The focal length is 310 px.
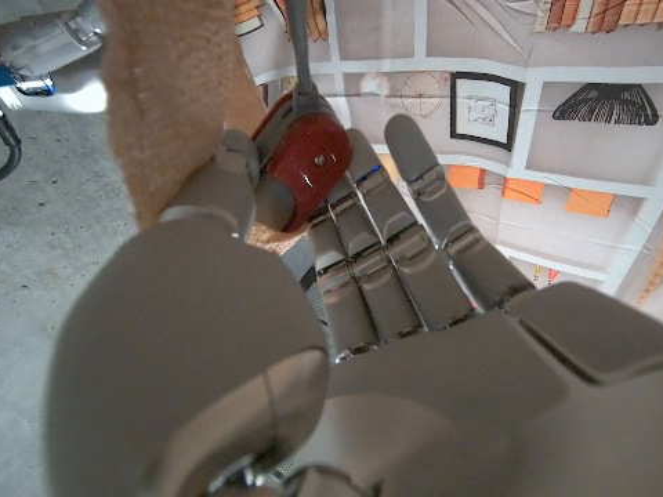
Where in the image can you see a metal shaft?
(301, 53)

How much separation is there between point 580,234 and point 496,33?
0.321 m

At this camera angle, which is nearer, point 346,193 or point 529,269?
point 346,193

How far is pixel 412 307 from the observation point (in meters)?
0.104

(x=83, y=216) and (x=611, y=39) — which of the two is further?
(x=83, y=216)

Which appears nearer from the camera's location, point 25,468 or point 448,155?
point 448,155

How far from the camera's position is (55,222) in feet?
2.735

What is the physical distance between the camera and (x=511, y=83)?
1.374 ft

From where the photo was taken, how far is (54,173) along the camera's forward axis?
0.809m

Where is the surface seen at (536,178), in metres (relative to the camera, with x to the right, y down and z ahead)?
(0.335, -0.104, 0.471)

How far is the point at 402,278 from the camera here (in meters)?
0.110

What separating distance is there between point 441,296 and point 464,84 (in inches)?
18.77

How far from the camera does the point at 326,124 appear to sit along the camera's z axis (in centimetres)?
11.3

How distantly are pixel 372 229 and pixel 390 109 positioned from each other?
0.487 meters

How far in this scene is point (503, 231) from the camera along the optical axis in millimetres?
562

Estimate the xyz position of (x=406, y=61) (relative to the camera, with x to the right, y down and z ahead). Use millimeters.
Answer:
(124, -277, 491)

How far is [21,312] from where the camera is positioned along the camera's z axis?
2.722 ft

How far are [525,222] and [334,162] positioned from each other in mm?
535
